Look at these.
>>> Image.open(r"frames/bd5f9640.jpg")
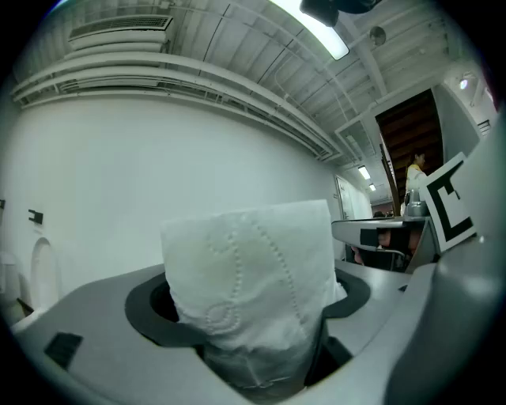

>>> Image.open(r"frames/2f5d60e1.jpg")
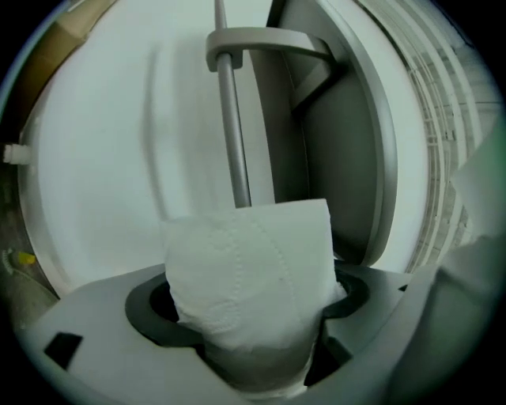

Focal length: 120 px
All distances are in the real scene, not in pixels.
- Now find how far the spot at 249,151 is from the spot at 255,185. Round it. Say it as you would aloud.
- four centimetres
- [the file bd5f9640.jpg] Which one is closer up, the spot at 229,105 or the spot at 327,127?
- the spot at 229,105
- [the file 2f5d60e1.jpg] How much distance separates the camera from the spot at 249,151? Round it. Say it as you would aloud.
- twelve centimetres
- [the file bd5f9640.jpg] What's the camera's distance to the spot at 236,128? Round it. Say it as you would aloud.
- one hundred thirty-nine centimetres
